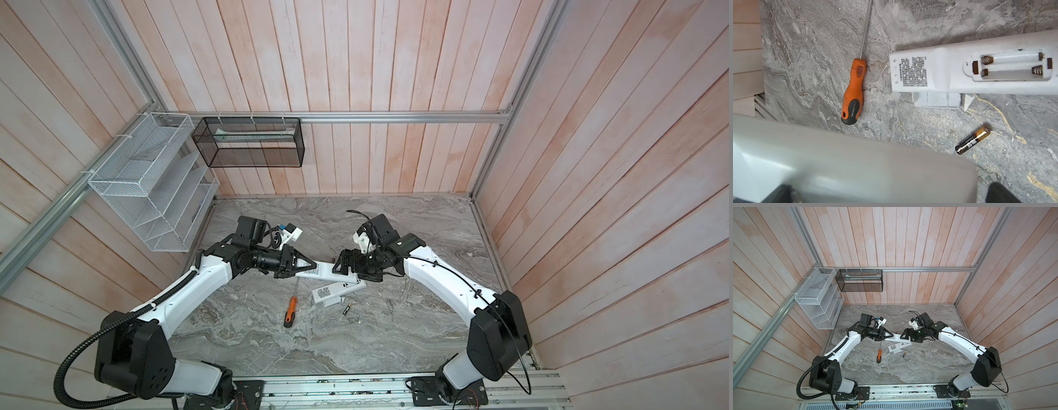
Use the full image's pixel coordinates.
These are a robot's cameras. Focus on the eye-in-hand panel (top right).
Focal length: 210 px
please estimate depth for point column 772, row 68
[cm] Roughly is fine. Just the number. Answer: 52
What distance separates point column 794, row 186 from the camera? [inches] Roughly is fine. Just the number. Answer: 4
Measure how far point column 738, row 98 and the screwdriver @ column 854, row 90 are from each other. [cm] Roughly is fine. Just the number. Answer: 51
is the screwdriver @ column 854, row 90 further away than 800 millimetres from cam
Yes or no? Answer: no
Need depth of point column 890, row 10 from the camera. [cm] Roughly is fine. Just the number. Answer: 26
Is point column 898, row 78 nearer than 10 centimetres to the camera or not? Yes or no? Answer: no
